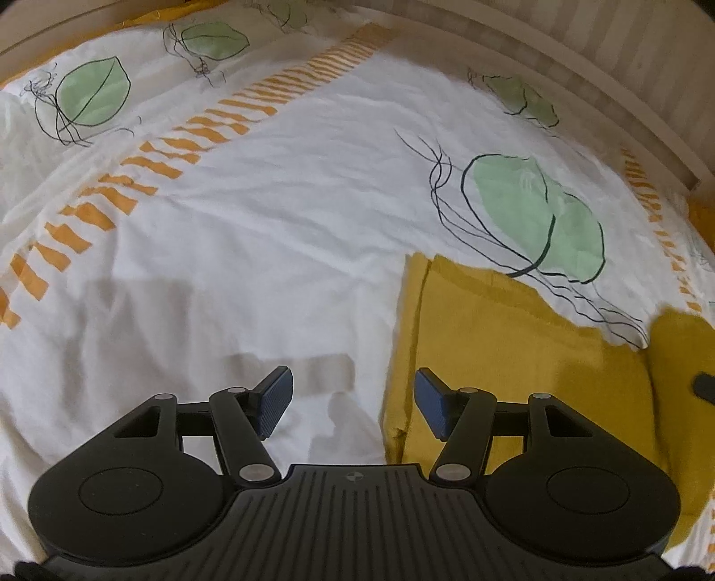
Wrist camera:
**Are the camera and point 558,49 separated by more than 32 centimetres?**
Yes

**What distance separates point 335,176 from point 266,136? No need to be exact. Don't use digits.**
Eleven centimetres

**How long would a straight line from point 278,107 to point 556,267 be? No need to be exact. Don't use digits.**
Forty-two centimetres

